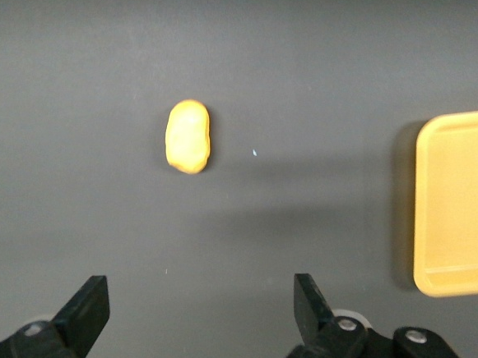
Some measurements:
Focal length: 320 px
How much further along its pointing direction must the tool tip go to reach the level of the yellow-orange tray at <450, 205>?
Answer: approximately 29.3 centimeters
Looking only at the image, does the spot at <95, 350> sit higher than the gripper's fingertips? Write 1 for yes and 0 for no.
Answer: 0
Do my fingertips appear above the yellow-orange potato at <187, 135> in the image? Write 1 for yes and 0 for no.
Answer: 0
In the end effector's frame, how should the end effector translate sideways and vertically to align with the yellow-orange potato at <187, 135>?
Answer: 3.3 centimeters to the left, 9.0 centimeters up
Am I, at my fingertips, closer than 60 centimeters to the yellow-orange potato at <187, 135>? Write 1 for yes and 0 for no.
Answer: 1
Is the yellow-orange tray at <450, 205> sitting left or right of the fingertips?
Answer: right
